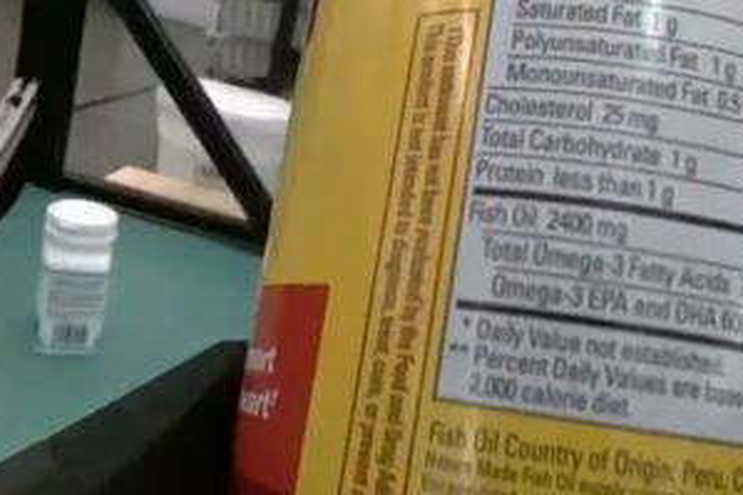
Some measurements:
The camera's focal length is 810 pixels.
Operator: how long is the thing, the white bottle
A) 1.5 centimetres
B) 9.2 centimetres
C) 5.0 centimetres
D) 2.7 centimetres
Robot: B
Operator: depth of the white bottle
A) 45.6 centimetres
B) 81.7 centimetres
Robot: A
